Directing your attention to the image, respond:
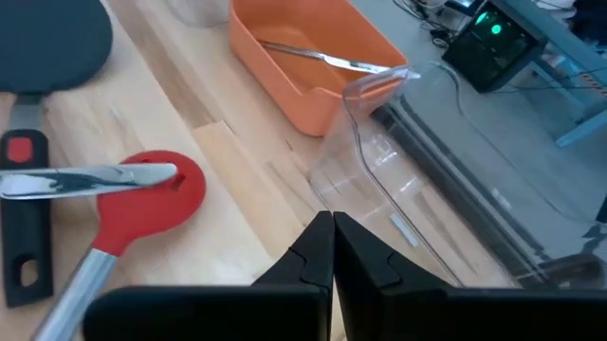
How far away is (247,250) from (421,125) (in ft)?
0.83

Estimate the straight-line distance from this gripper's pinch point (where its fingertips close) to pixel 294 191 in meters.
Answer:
0.20

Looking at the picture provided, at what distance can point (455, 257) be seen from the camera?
0.33 meters

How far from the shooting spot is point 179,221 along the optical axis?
221 mm

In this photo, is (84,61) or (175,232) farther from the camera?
(84,61)

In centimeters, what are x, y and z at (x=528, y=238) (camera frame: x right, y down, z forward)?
(25.9, 7.6, 35.4)

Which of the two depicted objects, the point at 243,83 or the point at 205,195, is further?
the point at 243,83

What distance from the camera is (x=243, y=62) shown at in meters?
0.38

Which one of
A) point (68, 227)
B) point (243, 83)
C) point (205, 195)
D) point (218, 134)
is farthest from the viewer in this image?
point (243, 83)

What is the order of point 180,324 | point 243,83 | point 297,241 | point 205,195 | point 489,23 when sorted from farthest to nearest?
point 489,23 → point 243,83 → point 205,195 → point 297,241 → point 180,324

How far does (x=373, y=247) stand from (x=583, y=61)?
116.35 inches

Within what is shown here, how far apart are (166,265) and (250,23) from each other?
311 mm

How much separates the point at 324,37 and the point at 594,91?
117.55 inches

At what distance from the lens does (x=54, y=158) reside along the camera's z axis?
24.0 centimetres

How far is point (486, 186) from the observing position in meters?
0.36

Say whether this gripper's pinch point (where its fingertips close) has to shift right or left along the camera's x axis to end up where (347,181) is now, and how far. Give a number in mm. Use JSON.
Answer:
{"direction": "right", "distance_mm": 37}

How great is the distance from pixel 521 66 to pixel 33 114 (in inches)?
111.51

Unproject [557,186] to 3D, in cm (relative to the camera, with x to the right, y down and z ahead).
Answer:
(171.4, 9.4, 207.7)

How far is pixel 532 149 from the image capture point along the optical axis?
223.2 centimetres

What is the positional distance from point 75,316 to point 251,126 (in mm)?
216

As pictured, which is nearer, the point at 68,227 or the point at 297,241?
the point at 297,241

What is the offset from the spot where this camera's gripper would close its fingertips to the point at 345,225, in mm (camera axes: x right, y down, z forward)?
(2, -3, -18)

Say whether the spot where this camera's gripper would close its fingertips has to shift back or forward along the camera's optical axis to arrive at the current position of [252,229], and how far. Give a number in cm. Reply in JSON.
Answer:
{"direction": "forward", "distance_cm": 15.8}

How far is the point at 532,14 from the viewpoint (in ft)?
7.18

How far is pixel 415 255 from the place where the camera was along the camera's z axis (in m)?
0.31

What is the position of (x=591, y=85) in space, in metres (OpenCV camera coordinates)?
(2.213, -0.667, 2.370)

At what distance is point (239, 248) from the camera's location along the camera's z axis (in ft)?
0.83
